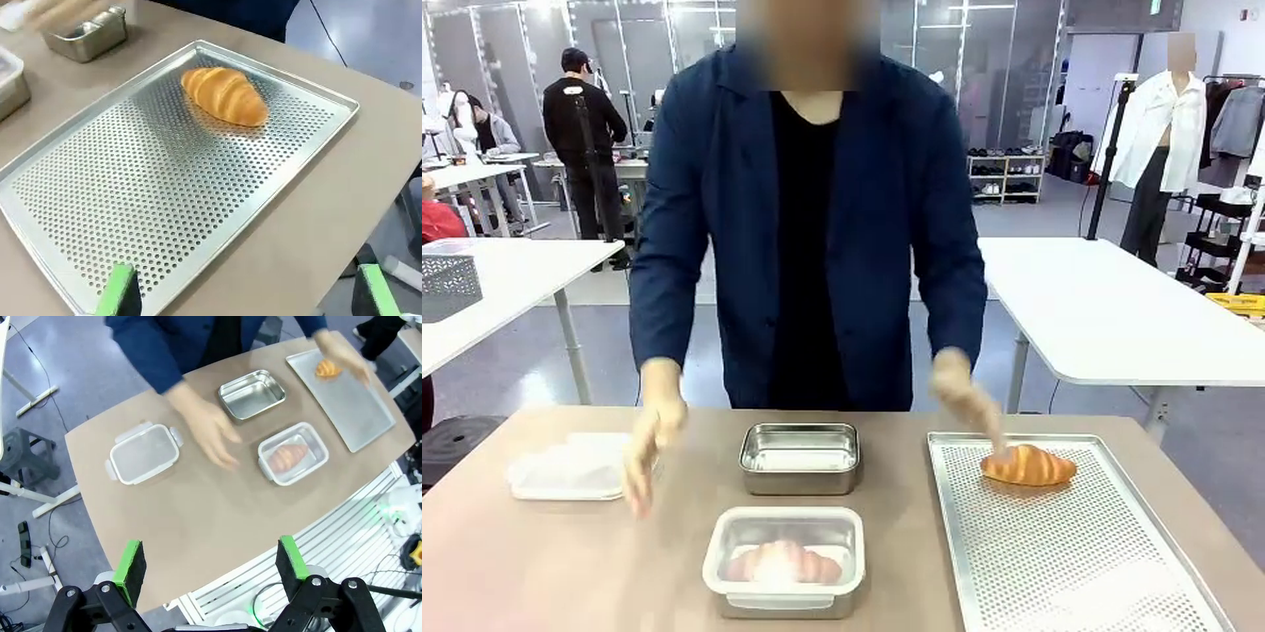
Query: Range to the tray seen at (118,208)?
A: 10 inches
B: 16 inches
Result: B
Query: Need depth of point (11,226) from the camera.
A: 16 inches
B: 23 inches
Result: A
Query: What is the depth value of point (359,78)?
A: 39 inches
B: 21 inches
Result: B
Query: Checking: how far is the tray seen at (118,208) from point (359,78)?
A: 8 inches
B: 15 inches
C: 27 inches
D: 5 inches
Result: B
